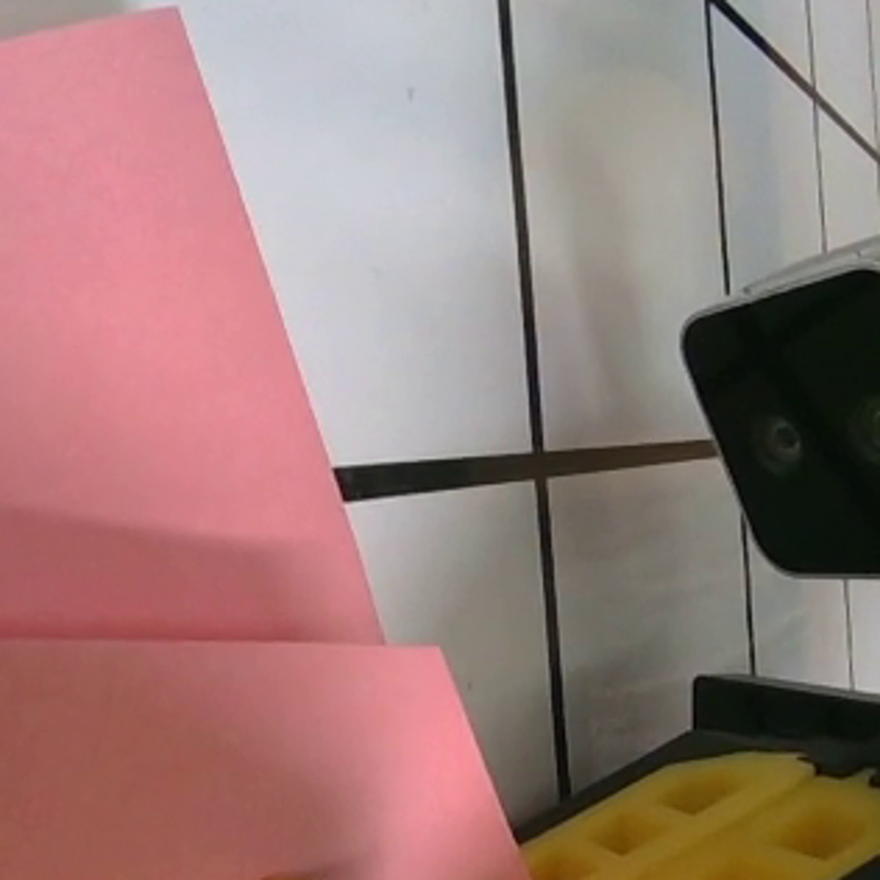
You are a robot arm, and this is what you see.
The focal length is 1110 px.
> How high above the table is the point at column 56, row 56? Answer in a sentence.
Its height is 0 centimeters.
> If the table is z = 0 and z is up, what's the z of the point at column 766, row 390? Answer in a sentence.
It's 3 centimeters up.
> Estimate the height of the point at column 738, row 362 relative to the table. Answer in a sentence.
It's 3 centimeters up.
